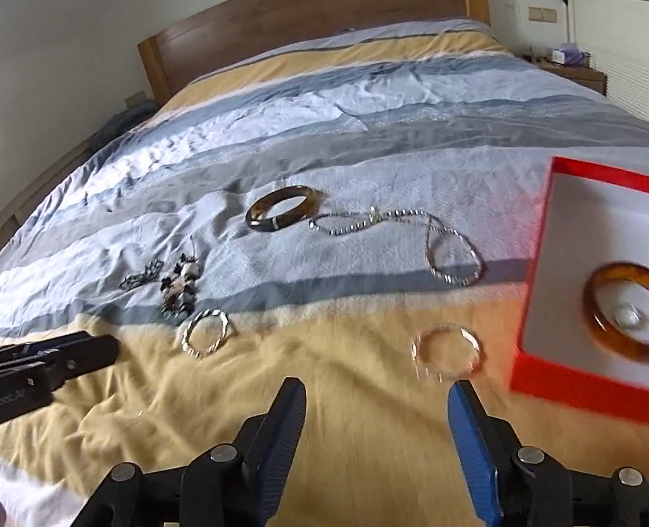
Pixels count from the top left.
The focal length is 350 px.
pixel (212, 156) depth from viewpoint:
60.4 cm
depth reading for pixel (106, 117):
183.1 cm
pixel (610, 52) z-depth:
98.3 cm
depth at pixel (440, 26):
118.4 cm
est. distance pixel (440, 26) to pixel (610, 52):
81.6 cm
